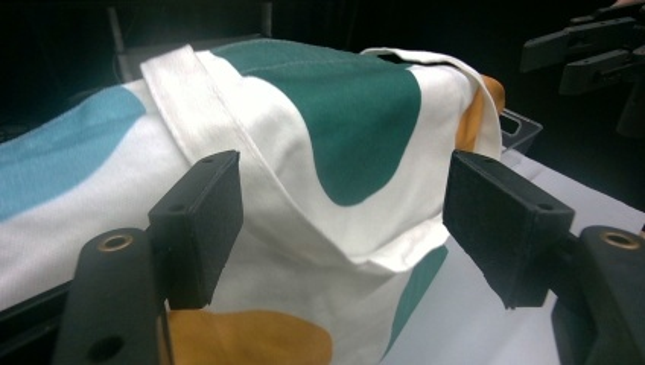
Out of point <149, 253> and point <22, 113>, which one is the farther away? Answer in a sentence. The farther one is point <22, 113>.
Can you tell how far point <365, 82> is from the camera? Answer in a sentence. Its depth is about 0.182 meters.
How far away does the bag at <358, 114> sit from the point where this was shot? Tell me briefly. Maybe 0.172 meters.
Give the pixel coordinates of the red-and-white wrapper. This photo doesn't show any red-and-white wrapper.
